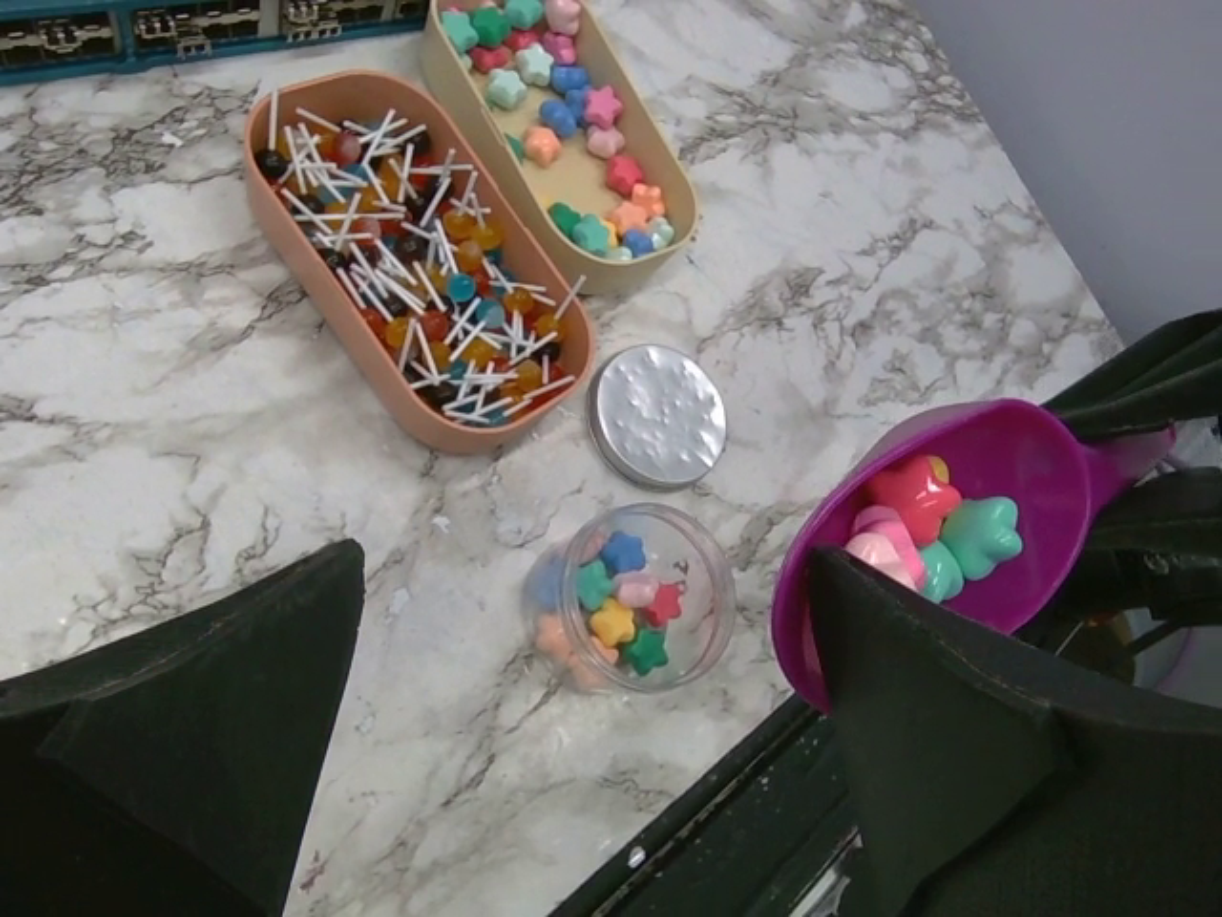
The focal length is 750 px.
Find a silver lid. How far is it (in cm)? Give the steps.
Position in the image: (655, 405)
Edge pixels: (657, 346), (657, 488)
Apparent size = 488 - 346 = 142 px
Physical size: about 8.3 cm
Distance from the camera = focal length * physical size / apparent size = 750 * 8.3 / 142 = 43.8 cm
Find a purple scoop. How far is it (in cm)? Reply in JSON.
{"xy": [1003, 447], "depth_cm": 20.2}
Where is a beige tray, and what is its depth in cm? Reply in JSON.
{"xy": [569, 182], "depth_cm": 44.1}
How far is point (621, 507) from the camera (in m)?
0.40
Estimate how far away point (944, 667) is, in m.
0.09
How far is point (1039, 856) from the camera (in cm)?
6.9
